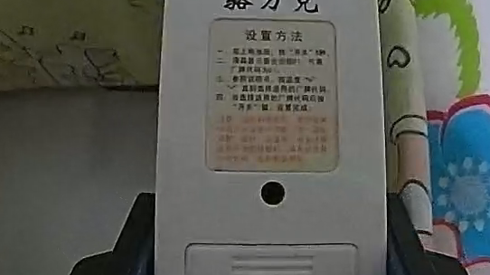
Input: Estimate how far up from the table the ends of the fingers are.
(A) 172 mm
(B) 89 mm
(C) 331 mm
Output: B
